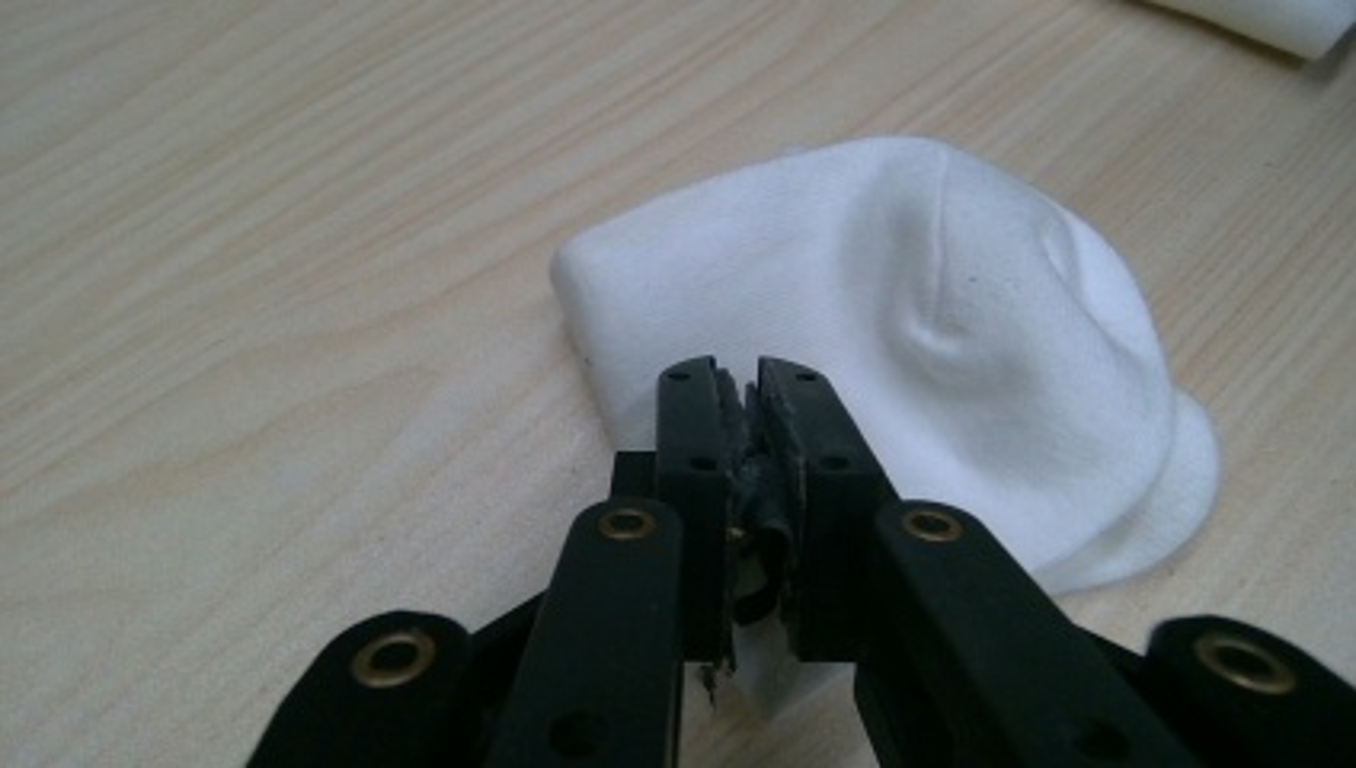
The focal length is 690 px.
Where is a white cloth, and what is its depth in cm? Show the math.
Pixel: (868, 260)
Edges: (587, 232), (1210, 437)
Size in the image = sqrt((1210 - 587)^2 + (437 - 232)^2) = 656 px
Actual size ≈ 10.6 cm
Distance from the camera = focal length * actual size / size in the image = 690 * 10.6 / 656 = 11.1 cm
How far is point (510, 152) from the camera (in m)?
0.152
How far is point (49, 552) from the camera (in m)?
0.109
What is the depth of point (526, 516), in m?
0.111
